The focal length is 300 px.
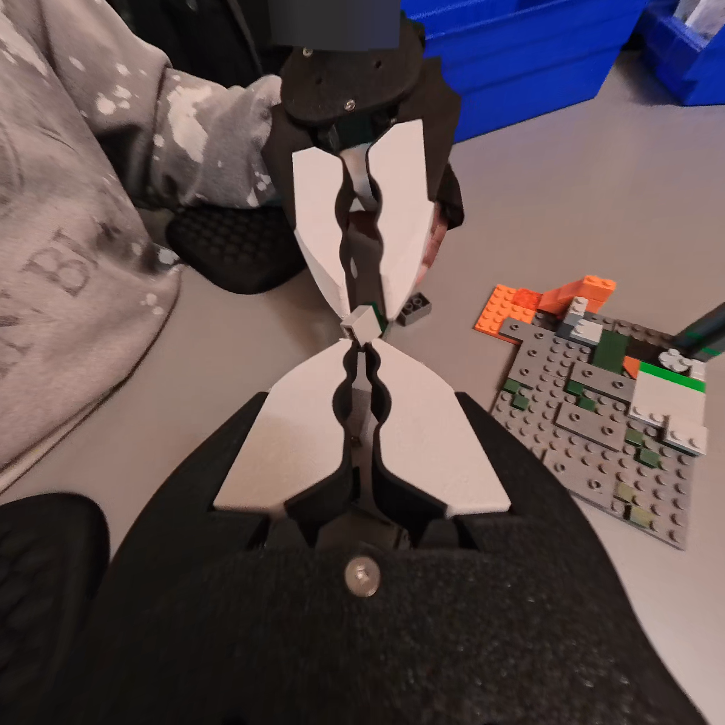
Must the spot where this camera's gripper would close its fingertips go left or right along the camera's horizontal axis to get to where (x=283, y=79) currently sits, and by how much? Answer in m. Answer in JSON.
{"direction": "left", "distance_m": 0.042}

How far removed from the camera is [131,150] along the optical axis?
0.286m

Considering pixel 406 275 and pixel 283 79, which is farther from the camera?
pixel 283 79

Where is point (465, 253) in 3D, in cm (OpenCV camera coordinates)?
(9.0, -9.5, 26.6)

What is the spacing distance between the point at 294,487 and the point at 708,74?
0.586 meters

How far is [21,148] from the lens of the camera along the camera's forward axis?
0.178 meters

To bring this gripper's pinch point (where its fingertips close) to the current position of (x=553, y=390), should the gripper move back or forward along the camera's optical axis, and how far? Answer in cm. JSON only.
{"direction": "forward", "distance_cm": 4.1}

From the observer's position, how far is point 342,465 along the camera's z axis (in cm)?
7.2

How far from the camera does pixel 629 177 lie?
0.981ft

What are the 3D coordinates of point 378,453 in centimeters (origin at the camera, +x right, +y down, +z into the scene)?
(0.4, 2.3, 7.5)

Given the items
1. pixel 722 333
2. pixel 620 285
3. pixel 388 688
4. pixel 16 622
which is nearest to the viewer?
pixel 388 688

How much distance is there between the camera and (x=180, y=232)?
0.301 metres

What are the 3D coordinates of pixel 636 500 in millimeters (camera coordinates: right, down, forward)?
(135, 68, 150)

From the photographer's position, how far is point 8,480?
19.0 centimetres

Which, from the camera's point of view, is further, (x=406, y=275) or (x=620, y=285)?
(x=620, y=285)

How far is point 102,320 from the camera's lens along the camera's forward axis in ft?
0.700

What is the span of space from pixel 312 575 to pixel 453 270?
0.818 ft

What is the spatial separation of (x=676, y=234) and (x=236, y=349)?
37.0cm

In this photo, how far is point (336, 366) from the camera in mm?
107

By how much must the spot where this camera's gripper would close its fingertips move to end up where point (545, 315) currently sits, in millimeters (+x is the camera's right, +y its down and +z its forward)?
(130, -25, 73)

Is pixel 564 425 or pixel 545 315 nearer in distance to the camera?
pixel 564 425

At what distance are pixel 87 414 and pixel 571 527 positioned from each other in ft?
0.937

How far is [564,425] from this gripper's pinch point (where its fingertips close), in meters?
0.125

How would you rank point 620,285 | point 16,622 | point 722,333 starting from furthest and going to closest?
1. point 620,285
2. point 722,333
3. point 16,622

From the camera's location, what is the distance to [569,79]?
36.0 centimetres

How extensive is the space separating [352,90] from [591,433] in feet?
0.708

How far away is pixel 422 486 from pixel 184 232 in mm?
336
